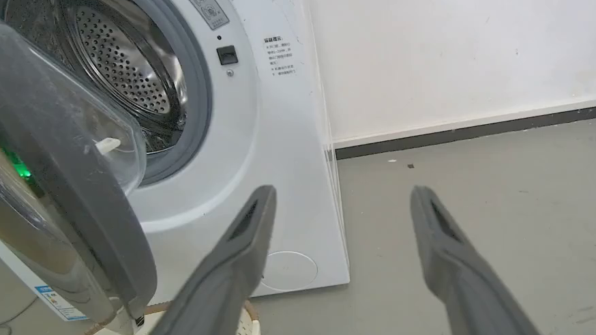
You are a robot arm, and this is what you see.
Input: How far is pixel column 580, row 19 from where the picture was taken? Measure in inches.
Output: Its depth is about 31.7 inches.
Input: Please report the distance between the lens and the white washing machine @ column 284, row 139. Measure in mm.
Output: The white washing machine @ column 284, row 139 sits about 474 millimeters away.
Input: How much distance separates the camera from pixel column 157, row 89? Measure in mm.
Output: I'd estimate 860 millimeters.
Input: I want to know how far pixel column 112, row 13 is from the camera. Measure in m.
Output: It's 0.781 meters away.
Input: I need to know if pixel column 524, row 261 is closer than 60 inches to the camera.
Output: yes
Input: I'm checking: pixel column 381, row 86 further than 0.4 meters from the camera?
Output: yes
